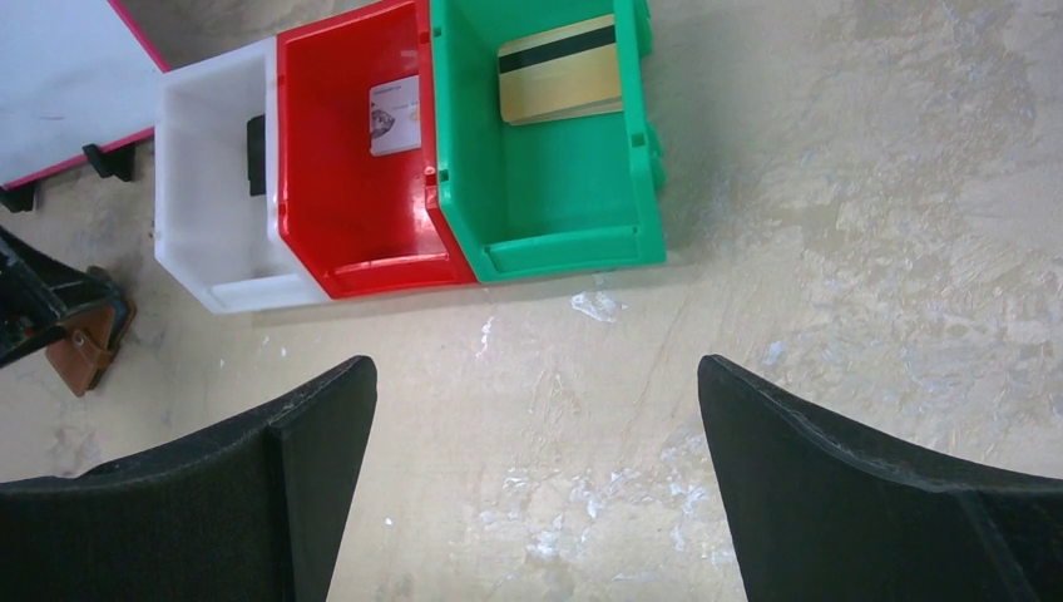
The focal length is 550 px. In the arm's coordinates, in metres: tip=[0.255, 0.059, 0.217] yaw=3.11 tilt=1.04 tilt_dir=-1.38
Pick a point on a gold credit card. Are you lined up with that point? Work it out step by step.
Gold credit card: at (559, 65)
Where the gripper would land, going straight down: (658, 366)
Gap right in the image: about -0.057 m
Gap up in the image: about 0.201 m
Image right, in the arm's axes = (cos(yaw), sin(yaw)) = (cos(3.11), sin(3.11)) = (-1.000, 0.032)
Image up, in the arm's axes = (-sin(yaw), cos(yaw)) = (-0.032, -1.000)
Move = gap right * image right + gap up * image up = -0.057 * (-1.000, 0.032) + 0.201 * (-0.032, -1.000) = (0.051, -0.203) m
Goal = tip + move = (0.255, 0.059) + (0.051, -0.203) = (0.306, -0.144) m
Length of the move = sqrt(0.051^2 + (-0.203)^2) = 0.209 m
Lined up (within 0.02 m)? 0.209 >= 0.02, so no
